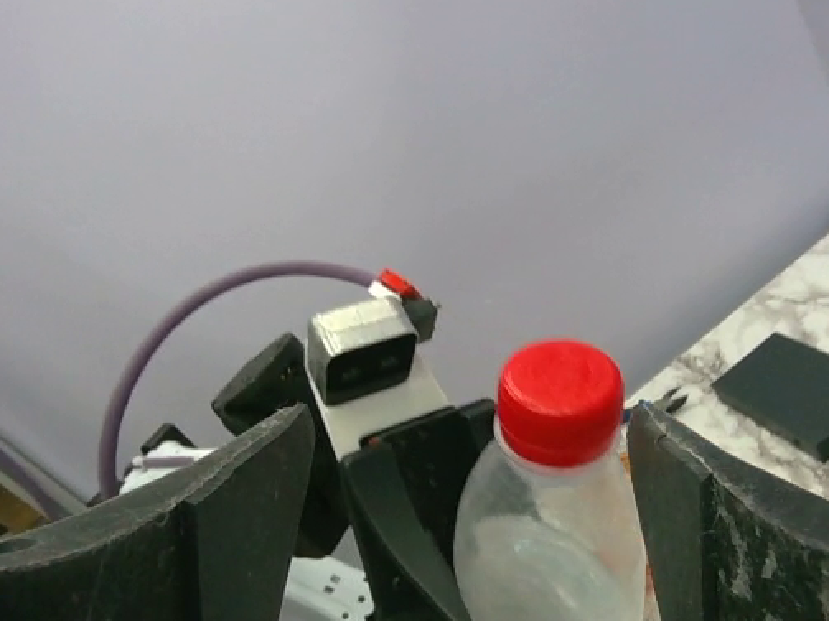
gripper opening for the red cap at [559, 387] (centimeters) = 2.9
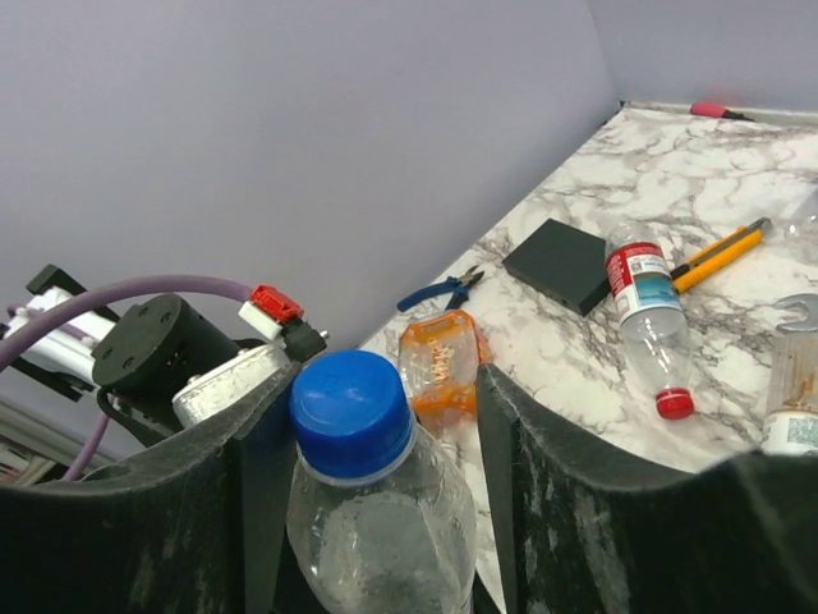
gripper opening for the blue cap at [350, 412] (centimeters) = 2.8
